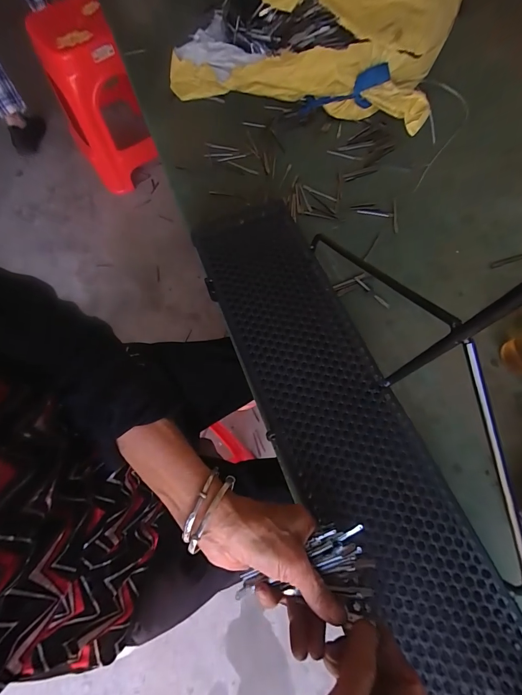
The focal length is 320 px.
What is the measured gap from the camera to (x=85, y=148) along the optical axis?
1.226m

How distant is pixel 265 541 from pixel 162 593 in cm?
22.3

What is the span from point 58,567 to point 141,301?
102.0 cm

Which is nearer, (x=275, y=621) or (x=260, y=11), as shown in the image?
(x=260, y=11)

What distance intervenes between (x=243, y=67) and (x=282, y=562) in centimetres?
69.9

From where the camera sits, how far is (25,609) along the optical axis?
24.8 centimetres

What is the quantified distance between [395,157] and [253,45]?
34.5 cm

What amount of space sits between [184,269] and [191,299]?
0.410ft

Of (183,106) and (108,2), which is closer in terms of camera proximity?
(183,106)

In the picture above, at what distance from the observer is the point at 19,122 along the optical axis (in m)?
1.242

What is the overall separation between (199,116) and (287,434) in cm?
70.7

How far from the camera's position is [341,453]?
1.173ft

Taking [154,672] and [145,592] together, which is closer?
[145,592]

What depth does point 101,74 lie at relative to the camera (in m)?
0.970

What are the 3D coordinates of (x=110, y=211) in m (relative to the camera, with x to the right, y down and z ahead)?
(-0.632, -0.579, 1.290)

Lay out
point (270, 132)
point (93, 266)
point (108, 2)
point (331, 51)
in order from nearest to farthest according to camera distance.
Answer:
point (331, 51)
point (270, 132)
point (108, 2)
point (93, 266)

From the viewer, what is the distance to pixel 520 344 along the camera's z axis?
0.446m

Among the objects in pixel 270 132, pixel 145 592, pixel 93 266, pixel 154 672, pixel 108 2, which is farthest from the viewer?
pixel 93 266

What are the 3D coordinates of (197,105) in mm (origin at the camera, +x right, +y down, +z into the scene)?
(-139, -525, 652)

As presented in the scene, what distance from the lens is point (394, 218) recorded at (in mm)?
526

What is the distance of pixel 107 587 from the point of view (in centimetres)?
34.8

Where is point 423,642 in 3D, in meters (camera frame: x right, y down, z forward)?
(0.142, 0.257, 0.309)

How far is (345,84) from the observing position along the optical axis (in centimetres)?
51.2
